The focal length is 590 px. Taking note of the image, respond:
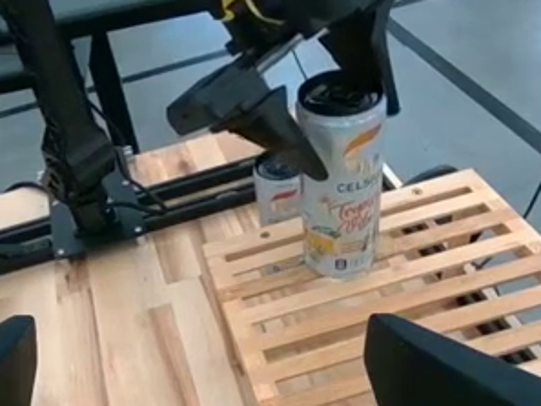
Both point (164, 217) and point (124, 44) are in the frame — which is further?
point (124, 44)

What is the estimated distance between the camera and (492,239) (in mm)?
507

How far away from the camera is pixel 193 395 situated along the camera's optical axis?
0.59m

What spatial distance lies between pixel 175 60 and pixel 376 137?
8.792 feet

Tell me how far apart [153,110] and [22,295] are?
1.97m

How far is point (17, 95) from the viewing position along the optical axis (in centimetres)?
283.0

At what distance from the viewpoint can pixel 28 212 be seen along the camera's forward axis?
83.3cm

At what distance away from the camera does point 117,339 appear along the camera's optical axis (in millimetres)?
652

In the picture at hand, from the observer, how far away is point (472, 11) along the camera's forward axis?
3019 millimetres

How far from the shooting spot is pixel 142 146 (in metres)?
2.38

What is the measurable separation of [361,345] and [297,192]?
0.22 m

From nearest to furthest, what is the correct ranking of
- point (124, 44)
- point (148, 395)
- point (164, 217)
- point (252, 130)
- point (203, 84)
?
point (203, 84), point (252, 130), point (148, 395), point (164, 217), point (124, 44)

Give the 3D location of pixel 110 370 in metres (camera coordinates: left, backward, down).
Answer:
(0.176, -0.620, 0.185)

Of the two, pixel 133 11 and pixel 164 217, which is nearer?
pixel 164 217

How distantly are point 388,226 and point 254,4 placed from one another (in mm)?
244

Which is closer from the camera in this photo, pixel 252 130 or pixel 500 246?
pixel 252 130

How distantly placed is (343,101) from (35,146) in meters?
2.32

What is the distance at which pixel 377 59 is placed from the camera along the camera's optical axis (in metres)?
0.41

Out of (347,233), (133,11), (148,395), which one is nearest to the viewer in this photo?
(347,233)

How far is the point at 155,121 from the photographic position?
253.0cm

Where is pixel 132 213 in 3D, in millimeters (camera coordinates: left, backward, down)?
(186, -770, 14)

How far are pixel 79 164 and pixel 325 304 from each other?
13.99 inches

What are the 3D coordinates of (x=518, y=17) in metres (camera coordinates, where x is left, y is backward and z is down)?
(-1.080, -2.939, -0.827)
